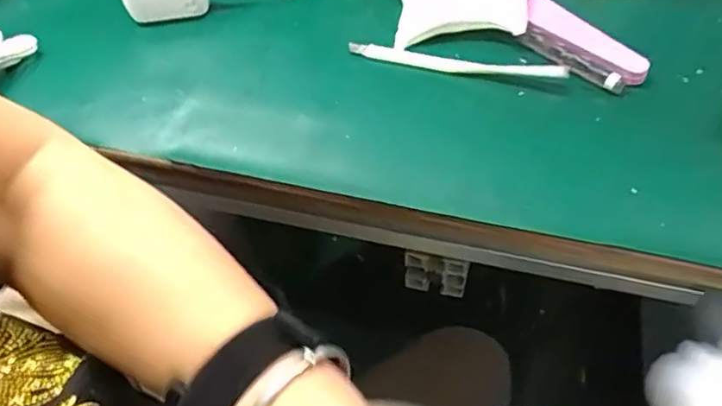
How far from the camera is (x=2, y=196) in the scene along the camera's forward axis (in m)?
0.27

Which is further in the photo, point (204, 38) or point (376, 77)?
point (204, 38)

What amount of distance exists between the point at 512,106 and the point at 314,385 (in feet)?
0.79

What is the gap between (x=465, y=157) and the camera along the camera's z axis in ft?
1.42

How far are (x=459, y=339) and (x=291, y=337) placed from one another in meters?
0.34

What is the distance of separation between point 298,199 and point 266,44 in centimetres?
15.9

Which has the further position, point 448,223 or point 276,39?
point 276,39

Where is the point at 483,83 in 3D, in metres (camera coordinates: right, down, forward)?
(0.080, -0.078, 0.380)

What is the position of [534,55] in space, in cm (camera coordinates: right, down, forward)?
(11.5, -9.7, 38.4)

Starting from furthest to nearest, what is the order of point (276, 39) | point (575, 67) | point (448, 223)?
point (276, 39) → point (575, 67) → point (448, 223)

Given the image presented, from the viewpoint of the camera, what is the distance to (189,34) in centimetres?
45.6

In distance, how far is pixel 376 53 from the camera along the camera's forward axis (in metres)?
0.40

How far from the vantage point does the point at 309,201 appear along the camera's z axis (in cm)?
34.2

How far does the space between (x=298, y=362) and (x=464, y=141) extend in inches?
9.37

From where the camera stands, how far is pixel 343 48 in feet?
1.36

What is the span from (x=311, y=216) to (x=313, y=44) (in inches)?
5.56

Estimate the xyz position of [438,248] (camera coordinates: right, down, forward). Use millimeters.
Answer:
(48, 28, 358)

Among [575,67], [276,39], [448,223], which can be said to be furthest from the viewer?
[276,39]

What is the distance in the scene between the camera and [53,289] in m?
0.27

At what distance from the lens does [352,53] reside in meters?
0.41

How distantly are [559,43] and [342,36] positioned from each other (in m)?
0.15

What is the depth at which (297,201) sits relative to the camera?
347mm

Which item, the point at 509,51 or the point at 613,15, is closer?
the point at 509,51
